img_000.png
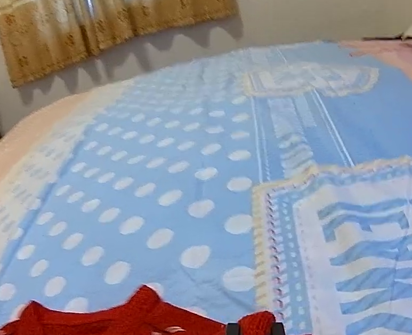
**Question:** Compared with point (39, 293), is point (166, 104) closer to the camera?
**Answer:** no

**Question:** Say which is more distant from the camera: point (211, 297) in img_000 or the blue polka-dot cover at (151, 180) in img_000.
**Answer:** the blue polka-dot cover at (151, 180) in img_000

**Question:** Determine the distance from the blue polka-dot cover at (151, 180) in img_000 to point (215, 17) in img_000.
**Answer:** 1574 mm

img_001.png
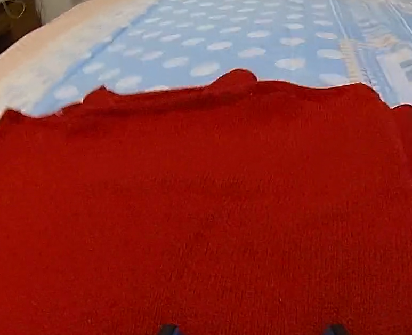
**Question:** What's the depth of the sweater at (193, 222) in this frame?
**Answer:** 152 mm

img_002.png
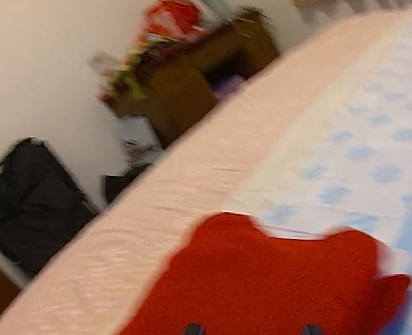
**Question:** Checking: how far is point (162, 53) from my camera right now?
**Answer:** 1725 mm

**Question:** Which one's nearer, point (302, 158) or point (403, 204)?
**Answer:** point (403, 204)

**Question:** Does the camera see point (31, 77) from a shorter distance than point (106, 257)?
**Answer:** no

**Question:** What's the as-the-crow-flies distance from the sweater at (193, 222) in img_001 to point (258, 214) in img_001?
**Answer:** 30 mm

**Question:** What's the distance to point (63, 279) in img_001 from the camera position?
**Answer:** 144 mm

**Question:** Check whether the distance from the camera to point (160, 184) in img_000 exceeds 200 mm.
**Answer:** yes

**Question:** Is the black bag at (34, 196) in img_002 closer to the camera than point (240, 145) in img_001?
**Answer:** no

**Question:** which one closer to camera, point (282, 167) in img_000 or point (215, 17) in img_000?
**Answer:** point (282, 167) in img_000

